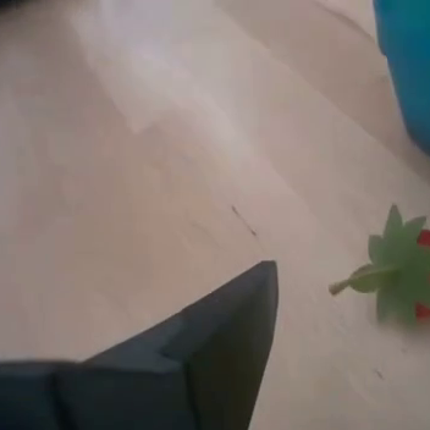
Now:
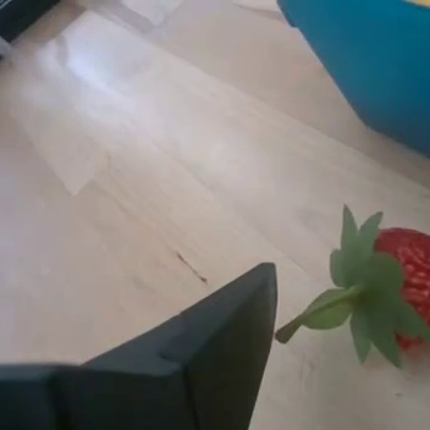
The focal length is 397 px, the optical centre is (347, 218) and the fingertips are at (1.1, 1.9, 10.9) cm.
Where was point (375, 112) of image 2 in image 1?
[424, 135]
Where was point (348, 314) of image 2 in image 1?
[379, 285]
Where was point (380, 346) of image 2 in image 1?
[399, 312]
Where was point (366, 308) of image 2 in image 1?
[394, 283]
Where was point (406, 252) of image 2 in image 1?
out of view
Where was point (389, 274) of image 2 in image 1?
[425, 261]
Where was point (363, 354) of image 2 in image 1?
[382, 316]
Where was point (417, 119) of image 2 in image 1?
out of view
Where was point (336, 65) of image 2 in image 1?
[410, 92]
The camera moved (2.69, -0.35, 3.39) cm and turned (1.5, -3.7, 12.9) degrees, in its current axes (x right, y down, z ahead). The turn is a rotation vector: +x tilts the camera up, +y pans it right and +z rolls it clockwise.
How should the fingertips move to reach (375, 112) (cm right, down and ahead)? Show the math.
Match in image 1: (424, 135)
Lens distortion: small
Without the rotation = (424, 135) rotated by (-1.5, 3.7, -12.9) degrees = (431, 127)
Shift in x = 431 − 375 = 56 px
Pixels from centre = 431 − 347 = 84 px
Depth = (focal length × move right − pixels from centre × move ahead) ÷ shift = (397 × 2.69 − 84 × 3.39) ÷ 56 = (1067.93 − 284.76) ÷ 56 = 783.17 ÷ 56 = 14.0 cm
Right of the camera = (x − centre x) × depth ÷ focal length = (375 − 347) × 14.0 ÷ 397 = 1.0 cm
Down from the camera = (y − centre y) × depth ÷ focal length = (112 − 218) × 14.0 ÷ 397 = -3.7 cm
From the fingertips = (right, down, depth) − fingertips = (1.0, -3.7, 14.0) − (1.1, 1.9, 10.9) = (-0.1, -5.6, 3.1) cm
Would the fingertips close on that exact spot? no
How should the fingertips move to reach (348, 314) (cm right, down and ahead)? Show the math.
Match in image 1: (379, 285)
Lens distortion: small
Without the rotation = (379, 285) rotated by (-1.5, 3.7, -12.9) degrees = (421, 284)
Shift in x = 421 − 348 = 73 px
Pixels from centre = 421 − 347 = 74 px
Depth = (focal length × move right − pixels from centre × move ahead) ÷ shift = (397 × 2.69 − 74 × 3.39) ÷ 73 = (1067.93 − 250.86) ÷ 73 = 817.07 ÷ 73 = 11.2 cm
Right of the camera = (x − centre x) × depth ÷ focal length = (348 − 347) × 11.2 ÷ 397 = 0.0 cm
Down from the camera = (y − centre y) × depth ÷ focal length = (314 − 218) × 11.2 ÷ 397 = 2.7 cm
From the fingertips = (right, down, depth) − fingertips = (0.0, 2.7, 11.2) − (1.1, 1.9, 10.9) = (-1.1, 0.8, 0.3) cm
Would the fingertips close on that exact spot? yes
